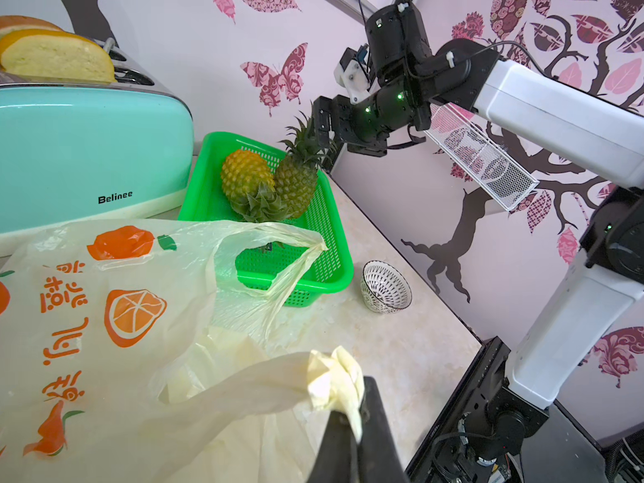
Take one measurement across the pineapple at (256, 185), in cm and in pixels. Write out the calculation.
Actual size ≈ 9.5 cm
Endpoints: (227, 198), (274, 179)
Apparent size = √((274 − 227)² + (198 − 179)²) = 51 px
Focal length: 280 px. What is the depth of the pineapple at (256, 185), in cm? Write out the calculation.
Distance from the camera = focal length × actual size / apparent size = 280 × 9.5 / 51 = 52.2 cm
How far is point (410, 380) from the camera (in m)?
0.497
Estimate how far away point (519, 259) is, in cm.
67.1
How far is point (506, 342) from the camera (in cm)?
71.7
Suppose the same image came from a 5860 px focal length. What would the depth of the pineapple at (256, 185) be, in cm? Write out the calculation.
Distance from the camera = focal length × actual size / apparent size = 5860 × 9.5 / 51 = 1091.6 cm
